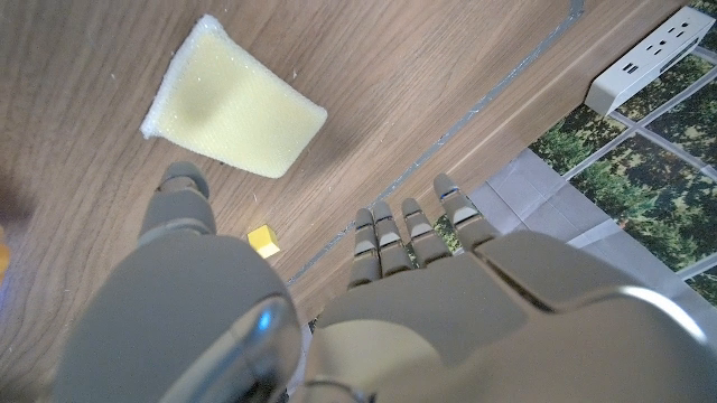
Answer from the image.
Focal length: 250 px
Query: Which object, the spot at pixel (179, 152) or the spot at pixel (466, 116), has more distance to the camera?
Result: spot at pixel (466, 116)
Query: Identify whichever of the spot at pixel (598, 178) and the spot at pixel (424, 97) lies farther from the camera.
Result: spot at pixel (598, 178)
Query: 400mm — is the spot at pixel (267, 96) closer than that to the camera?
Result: Yes.
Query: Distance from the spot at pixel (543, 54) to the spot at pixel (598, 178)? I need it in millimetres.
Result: 280
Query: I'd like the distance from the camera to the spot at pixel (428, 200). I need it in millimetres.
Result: 481
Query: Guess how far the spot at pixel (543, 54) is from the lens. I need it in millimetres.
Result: 308
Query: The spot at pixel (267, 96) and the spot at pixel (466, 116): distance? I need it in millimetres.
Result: 268
